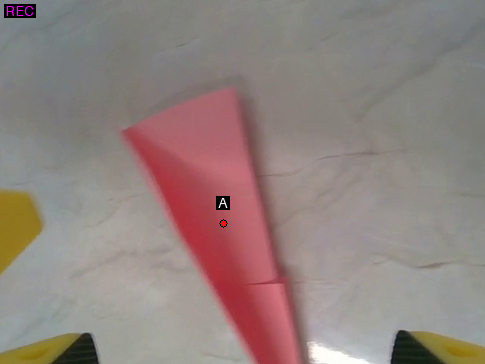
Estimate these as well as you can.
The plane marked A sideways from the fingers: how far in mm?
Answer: Left 10 mm.
